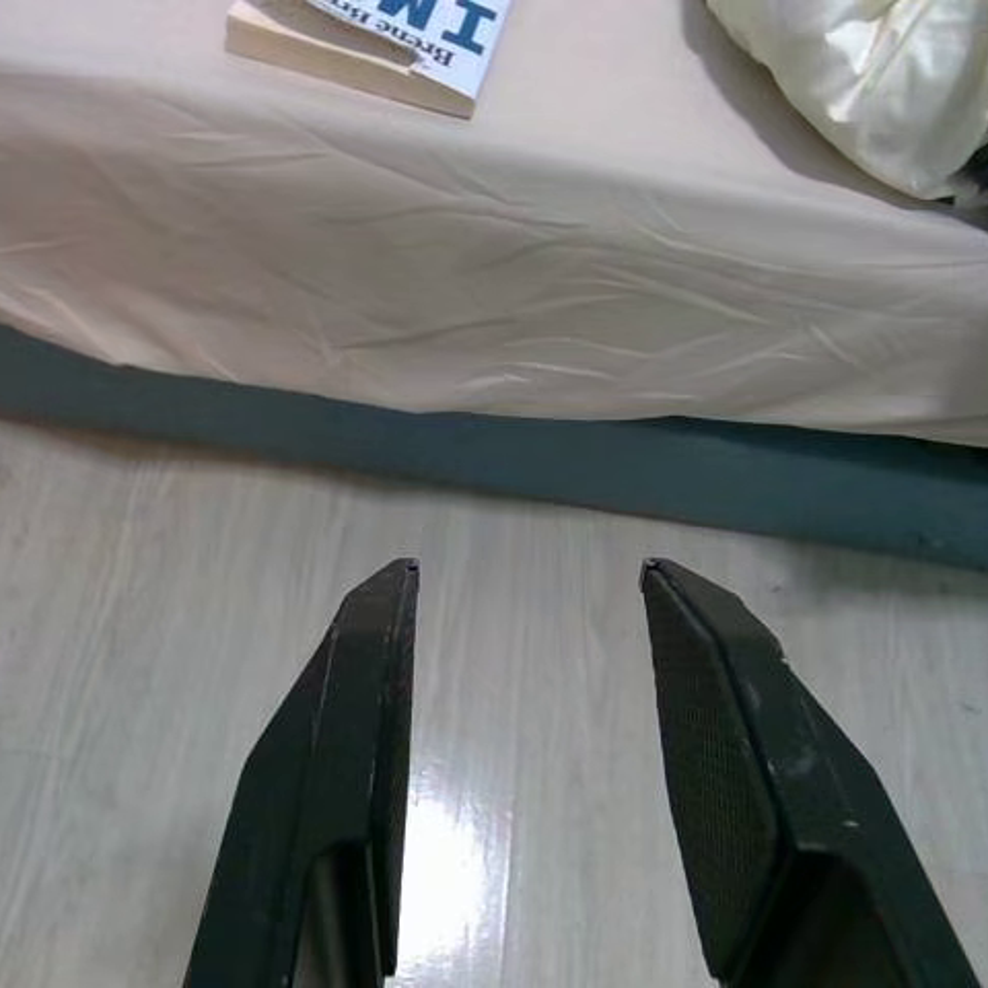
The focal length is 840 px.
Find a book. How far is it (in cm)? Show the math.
Location: (420, 52)
Opposite edges: (256, 58), (490, 58)
Apparent span = 490 − 256 = 234 px
Actual span ≈ 13.8 cm
Depth = focal length × actual span ÷ apparent span = 840 × 13.8 ÷ 234 = 49.5 cm
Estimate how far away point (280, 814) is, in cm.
6.9
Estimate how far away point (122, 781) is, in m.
0.67
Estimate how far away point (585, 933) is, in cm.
67.1
